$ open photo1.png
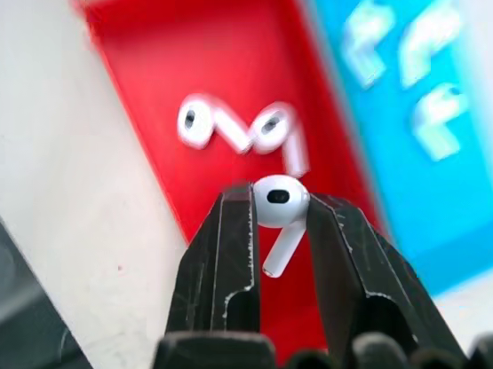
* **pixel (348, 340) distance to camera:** 6.4 centimeters
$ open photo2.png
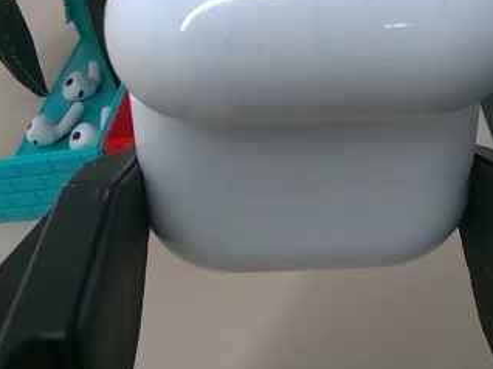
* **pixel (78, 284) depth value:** 6.5 centimeters
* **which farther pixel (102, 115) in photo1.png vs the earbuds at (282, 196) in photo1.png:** pixel (102, 115) in photo1.png
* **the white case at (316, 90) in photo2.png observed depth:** 7.0 centimeters
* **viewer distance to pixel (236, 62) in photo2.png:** 6.8 centimeters
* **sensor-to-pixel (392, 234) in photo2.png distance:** 9.0 centimeters
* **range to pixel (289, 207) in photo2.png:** 8.8 centimeters
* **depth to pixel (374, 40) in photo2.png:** 6.8 centimeters
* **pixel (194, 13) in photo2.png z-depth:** 6.7 centimeters
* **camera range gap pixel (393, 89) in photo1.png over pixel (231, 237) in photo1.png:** 9.1 centimeters
